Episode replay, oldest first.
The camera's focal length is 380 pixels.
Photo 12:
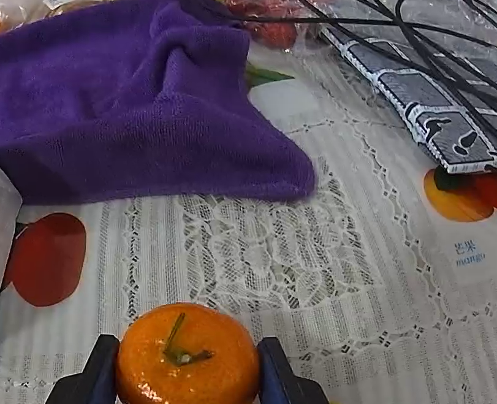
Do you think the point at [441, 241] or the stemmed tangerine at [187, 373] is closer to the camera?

Of the point at [441, 241] and the stemmed tangerine at [187, 373], nearest the camera position is the stemmed tangerine at [187, 373].

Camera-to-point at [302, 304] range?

The camera sees the point at [302, 304] at a depth of 0.141 m.

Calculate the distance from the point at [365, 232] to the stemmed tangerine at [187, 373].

Measured in 3D, the distance from the point at [365, 232] to the stemmed tangerine at [187, 373] is 0.103 m.

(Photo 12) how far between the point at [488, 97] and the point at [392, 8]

Measured point to point, the point at [488, 97] and the point at [392, 8] are 0.105 m apart.

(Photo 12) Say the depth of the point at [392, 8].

By my estimate, the point at [392, 8] is 0.261 m from the camera.

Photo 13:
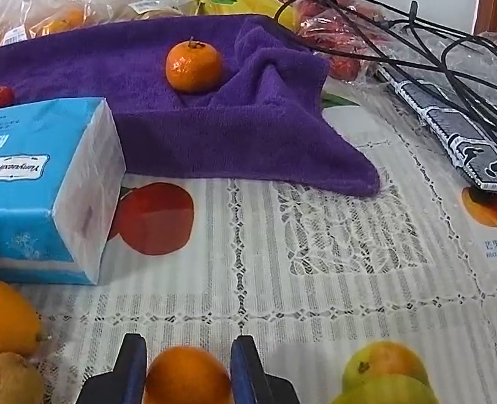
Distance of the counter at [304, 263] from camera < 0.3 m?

yes

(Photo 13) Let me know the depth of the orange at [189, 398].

From the lens, the orange at [189, 398] is about 0.103 m away.

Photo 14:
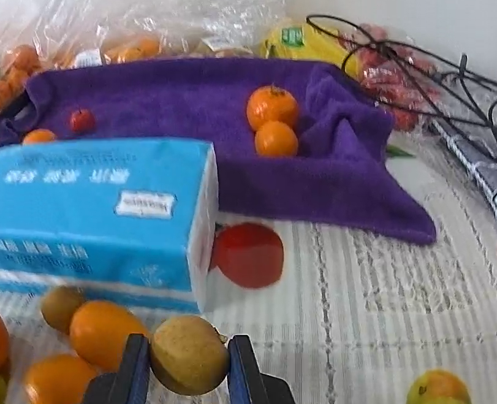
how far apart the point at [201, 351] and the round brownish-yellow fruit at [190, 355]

The direct distance between the point at [201, 351] and the round brownish-yellow fruit at [190, 355] works out to 0.003 m.

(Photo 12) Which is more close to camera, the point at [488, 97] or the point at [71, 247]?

Between the point at [488, 97] and the point at [71, 247], the lens is nearest to the point at [71, 247].

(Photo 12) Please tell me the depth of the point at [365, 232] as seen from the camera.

The camera sees the point at [365, 232] at a depth of 0.162 m.

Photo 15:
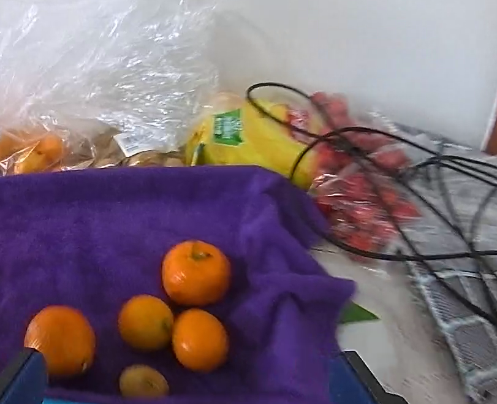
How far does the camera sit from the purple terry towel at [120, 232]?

Measured from the camera, the purple terry towel at [120, 232] is 0.295 m away.

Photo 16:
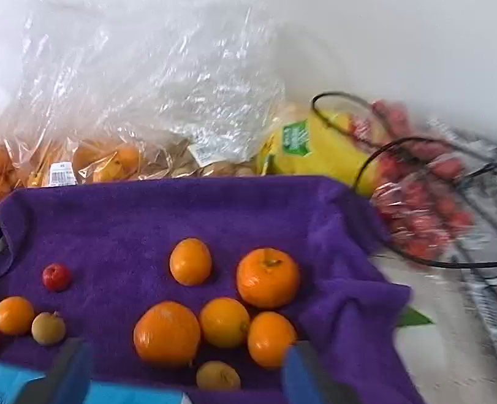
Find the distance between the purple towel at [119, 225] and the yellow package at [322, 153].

Taking depth into account, the purple towel at [119, 225] and the yellow package at [322, 153] are 0.207 m apart.

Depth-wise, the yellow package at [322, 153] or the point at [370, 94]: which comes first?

When the yellow package at [322, 153] and the point at [370, 94] are compared by distance to the camera, the closer is the yellow package at [322, 153].

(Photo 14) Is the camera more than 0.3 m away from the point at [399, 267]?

no

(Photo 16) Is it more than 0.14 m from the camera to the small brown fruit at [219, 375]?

yes

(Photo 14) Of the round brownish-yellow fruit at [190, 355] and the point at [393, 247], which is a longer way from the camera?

When the round brownish-yellow fruit at [190, 355] and the point at [393, 247] are compared by camera distance, the farther is the point at [393, 247].

